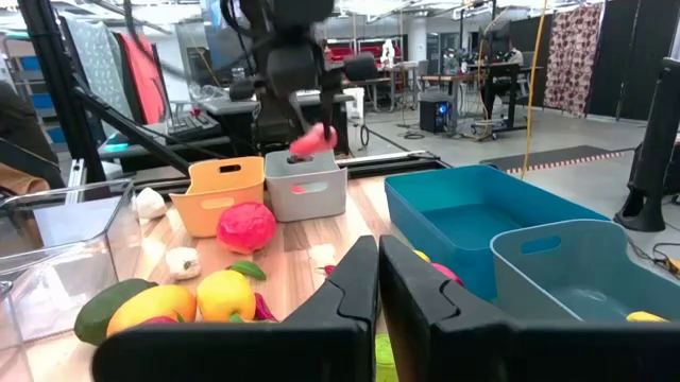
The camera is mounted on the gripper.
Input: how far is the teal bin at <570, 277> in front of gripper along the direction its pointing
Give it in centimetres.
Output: Approx. 21.0 centimetres.
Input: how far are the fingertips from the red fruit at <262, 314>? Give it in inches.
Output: It's 11.1 inches.
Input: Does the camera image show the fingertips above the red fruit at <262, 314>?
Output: Yes.
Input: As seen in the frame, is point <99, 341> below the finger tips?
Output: Yes.
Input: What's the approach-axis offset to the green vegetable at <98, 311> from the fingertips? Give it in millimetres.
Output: Approximately 157 millimetres.
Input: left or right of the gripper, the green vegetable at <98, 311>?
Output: Left, judging by the image.
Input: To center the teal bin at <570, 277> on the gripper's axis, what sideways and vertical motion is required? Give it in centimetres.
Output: Move the gripper 22.3 centimetres right and 15.2 centimetres down.
